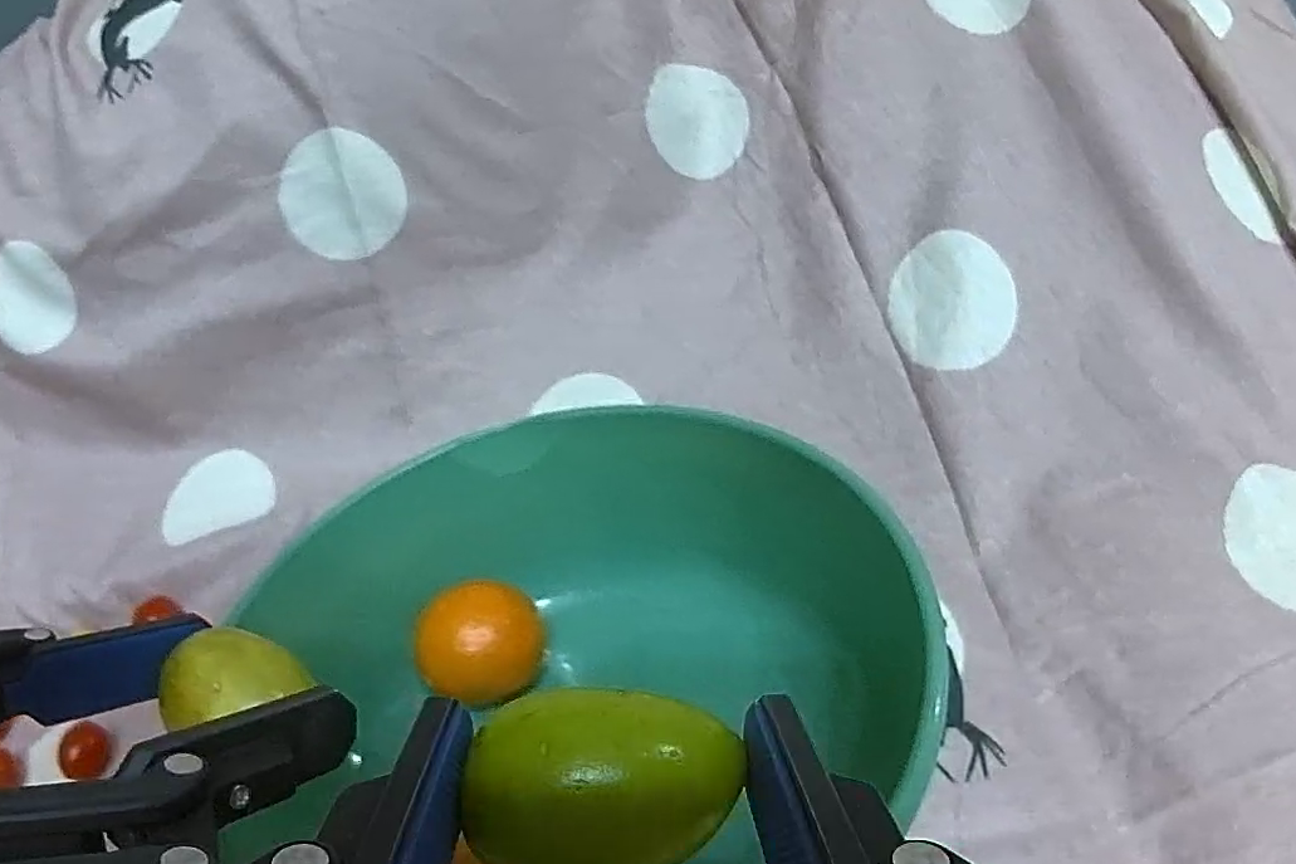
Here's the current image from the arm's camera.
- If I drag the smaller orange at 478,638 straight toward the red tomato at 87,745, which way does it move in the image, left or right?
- left
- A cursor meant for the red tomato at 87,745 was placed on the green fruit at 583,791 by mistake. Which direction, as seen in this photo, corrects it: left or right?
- left
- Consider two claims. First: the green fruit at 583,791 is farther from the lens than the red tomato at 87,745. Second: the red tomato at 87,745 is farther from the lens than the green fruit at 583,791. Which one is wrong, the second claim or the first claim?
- the first claim
